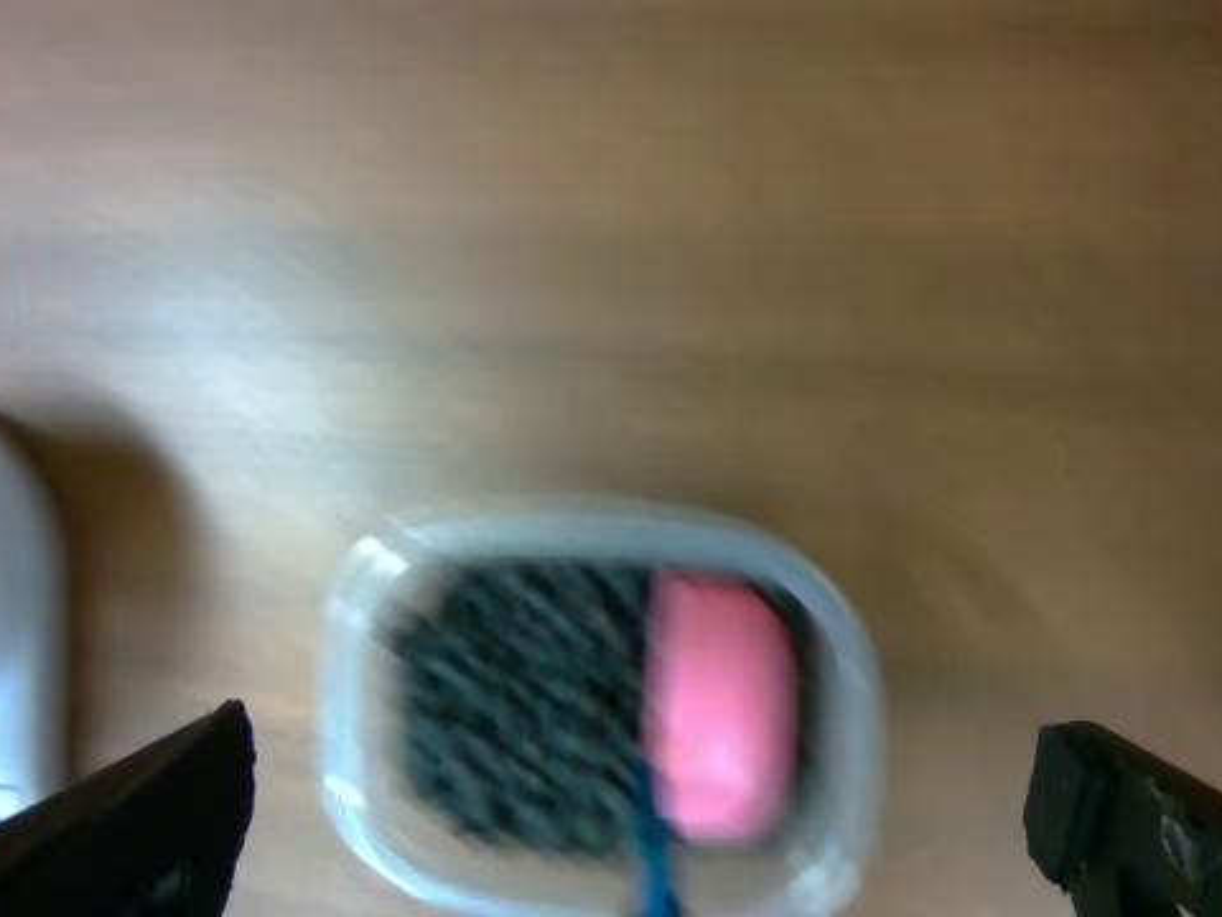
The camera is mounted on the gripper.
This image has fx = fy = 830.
<question>Which half of the picture (right or left) would you mask so that the part of the bowl seen at (795, 880) stays visible?</question>
<answer>left</answer>
<question>Suppose the lens faces south horizontally: is the bowl seen at (795, 880) more to the west or east of the image centre?</question>
<answer>west</answer>
